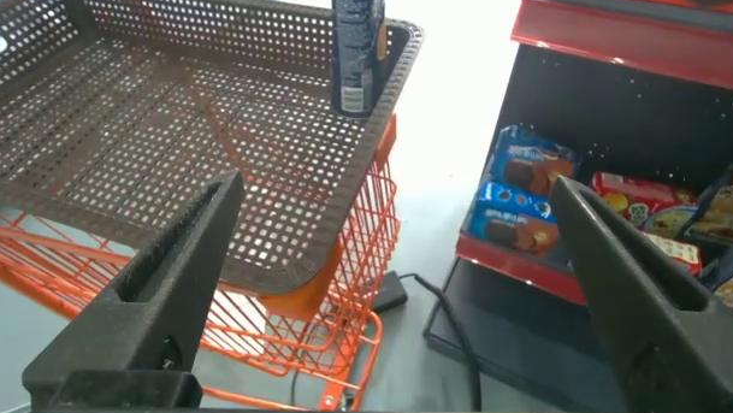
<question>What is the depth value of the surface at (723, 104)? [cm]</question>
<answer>55.2 centimeters</answer>
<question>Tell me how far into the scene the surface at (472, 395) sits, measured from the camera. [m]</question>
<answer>0.982 meters</answer>
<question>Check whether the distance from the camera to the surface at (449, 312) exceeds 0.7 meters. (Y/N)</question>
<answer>Y</answer>
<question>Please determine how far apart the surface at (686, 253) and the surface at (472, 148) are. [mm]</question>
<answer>1027 millimeters</answer>
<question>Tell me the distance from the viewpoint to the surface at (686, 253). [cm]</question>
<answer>55.1 centimeters</answer>
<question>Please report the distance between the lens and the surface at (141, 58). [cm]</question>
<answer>53.8 centimeters</answer>
